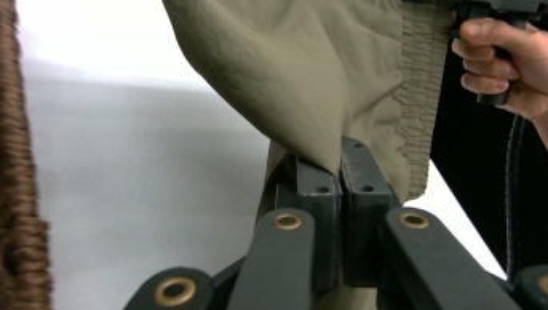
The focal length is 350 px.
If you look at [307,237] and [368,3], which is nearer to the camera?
[307,237]

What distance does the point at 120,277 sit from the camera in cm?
23.4

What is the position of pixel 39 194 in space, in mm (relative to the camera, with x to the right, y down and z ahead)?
(-148, 25, 232)

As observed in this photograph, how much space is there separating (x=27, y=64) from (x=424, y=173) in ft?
1.090

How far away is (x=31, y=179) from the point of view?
0.408 ft

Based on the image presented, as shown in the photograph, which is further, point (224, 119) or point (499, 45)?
point (224, 119)

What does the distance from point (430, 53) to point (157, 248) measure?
27.0 centimetres

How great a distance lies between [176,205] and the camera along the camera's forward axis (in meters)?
0.283

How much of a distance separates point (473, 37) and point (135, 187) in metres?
0.291

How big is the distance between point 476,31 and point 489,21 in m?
0.015

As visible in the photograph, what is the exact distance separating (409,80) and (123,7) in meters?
0.297

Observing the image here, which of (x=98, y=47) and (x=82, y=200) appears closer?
(x=82, y=200)

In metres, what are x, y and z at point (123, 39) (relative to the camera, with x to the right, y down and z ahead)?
(-0.145, -0.113, 0.343)

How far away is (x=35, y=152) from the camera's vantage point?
9.60 inches

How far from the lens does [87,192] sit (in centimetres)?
24.9

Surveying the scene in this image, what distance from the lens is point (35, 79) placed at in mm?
270

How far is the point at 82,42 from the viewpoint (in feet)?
1.025

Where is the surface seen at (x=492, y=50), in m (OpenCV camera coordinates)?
(0.186, -0.089, 0.276)

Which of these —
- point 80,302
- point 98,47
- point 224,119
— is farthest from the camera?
point 224,119

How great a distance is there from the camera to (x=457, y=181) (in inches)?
41.96

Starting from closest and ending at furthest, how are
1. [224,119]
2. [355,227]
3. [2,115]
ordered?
[355,227]
[2,115]
[224,119]

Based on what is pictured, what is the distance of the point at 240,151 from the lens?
0.355 meters
